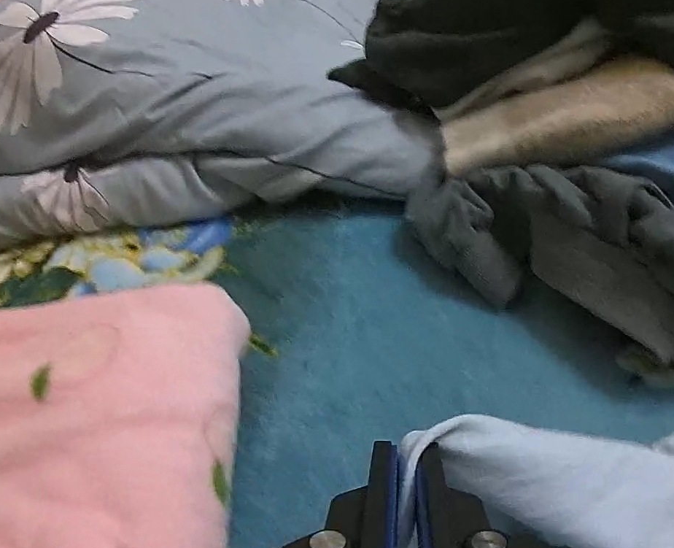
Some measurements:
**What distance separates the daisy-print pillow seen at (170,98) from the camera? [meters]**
0.361m

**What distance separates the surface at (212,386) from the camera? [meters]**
0.176m

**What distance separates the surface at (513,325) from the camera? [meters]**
0.260m

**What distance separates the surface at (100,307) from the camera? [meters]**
0.196m

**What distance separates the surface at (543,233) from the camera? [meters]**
0.246m

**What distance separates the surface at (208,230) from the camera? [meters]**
0.377m

